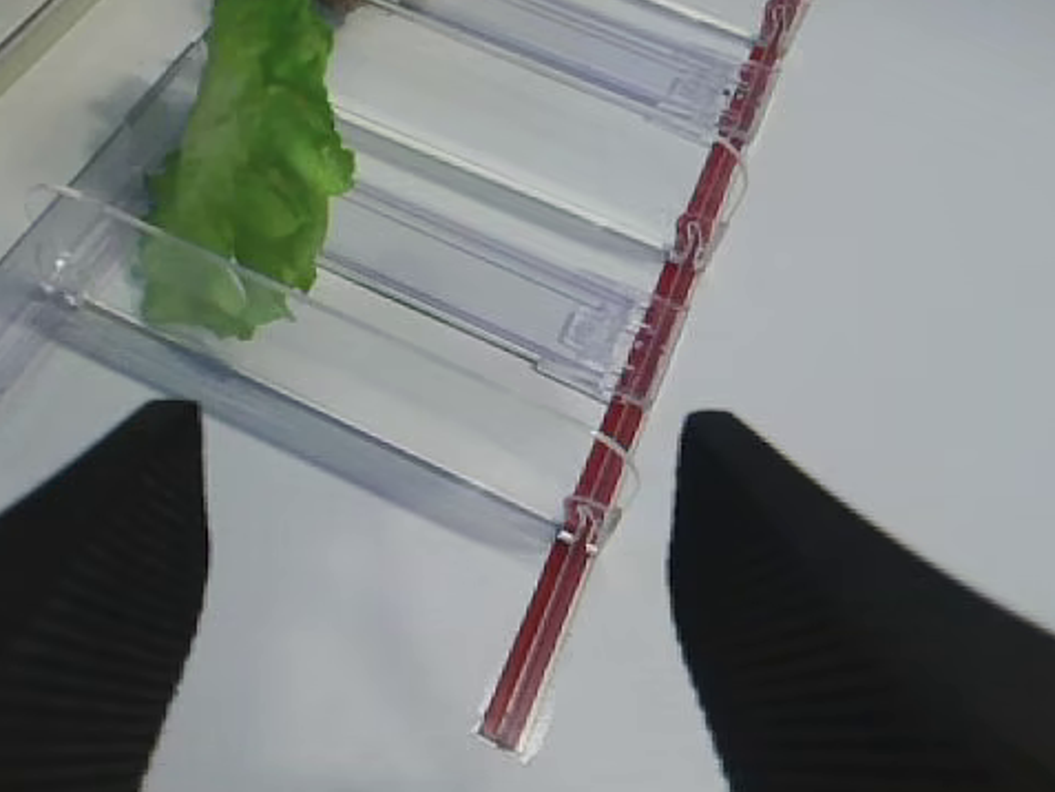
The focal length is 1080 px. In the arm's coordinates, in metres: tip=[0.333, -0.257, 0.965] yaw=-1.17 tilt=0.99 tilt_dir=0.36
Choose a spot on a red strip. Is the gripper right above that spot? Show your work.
Red strip: at (525, 675)
Going straight down, the gripper lands at: (401, 745)
Offset right in the picture ≈ 0.030 m
Offset up in the picture ≈ 0.017 m
Picture right, in the arm's axes = (cos(yaw), sin(yaw)) = (cos(-1.17), sin(-1.17)) = (0.390, -0.921)
Picture up, in the arm's axes = (-sin(yaw), cos(yaw)) = (0.921, 0.390)
Move = offset right × picture right + offset up × picture up = 0.030 × (0.390, -0.921) + 0.017 × (0.921, 0.390) = (0.027, -0.021) m
Target = tip + move = (0.333, -0.257) + (0.027, -0.021) = (0.360, -0.278) m
Distance to move = √(0.027² + (-0.021)²) = 0.034 m
Lined up (within 0.02 m)? 0.034 ≥ 0.02, so no
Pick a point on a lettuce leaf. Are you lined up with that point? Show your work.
Lettuce leaf: at (255, 173)
Going straight down, the gripper lands at: (401, 745)
Offset right in the picture ≈ -0.044 m
Offset up in the picture ≈ 0.124 m
Picture right, in the arm's axes = (cos(yaw), sin(yaw)) = (cos(-1.17), sin(-1.17)) = (0.390, -0.921)
Picture up, in the arm's axes = (-sin(yaw), cos(yaw)) = (0.921, 0.390)
Move = offset right × picture right + offset up × picture up = -0.044 × (0.390, -0.921) + 0.124 × (0.921, 0.390) = (0.097, 0.089) m
Target = tip + move = (0.333, -0.257) + (0.097, 0.089) = (0.430, -0.168) m
Distance to move = √(0.097² + 0.089²) = 0.132 m
Lined up (within 0.02 m)? 0.132 ≥ 0.02, so no
